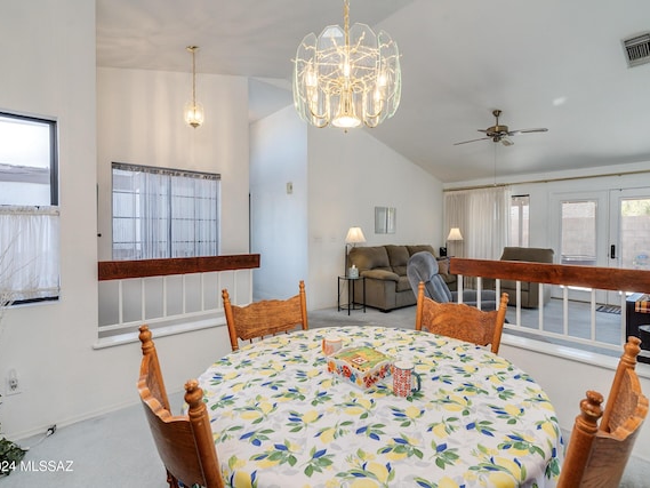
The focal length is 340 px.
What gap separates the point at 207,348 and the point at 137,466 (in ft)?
3.50

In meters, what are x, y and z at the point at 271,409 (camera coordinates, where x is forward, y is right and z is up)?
(1.01, -0.15, -0.48)

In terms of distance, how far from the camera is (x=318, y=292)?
5.64 m

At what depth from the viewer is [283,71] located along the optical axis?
4258 mm

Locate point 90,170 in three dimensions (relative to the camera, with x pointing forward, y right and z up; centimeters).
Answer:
(242, -160, 50)

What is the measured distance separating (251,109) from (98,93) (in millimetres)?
2584

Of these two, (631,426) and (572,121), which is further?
(572,121)

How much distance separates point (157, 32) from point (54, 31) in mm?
907

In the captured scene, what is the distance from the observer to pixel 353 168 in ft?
20.3

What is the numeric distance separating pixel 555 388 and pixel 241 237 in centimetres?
364

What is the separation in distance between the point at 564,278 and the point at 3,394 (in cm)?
343

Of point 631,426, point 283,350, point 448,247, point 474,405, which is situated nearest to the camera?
point 631,426

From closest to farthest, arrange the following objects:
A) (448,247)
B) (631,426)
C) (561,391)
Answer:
(631,426), (561,391), (448,247)

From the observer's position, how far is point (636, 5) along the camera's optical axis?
2.92 m

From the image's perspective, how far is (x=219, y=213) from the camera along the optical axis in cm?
435

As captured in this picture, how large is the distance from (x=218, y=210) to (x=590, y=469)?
4253 mm

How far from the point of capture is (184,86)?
4084 mm

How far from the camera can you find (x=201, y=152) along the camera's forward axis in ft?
13.9

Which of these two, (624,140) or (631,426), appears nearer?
(631,426)

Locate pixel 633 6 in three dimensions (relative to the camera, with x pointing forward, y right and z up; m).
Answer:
(2.93, 2.76, 2.13)

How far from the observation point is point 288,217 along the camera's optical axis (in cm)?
589

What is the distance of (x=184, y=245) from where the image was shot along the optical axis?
419 cm
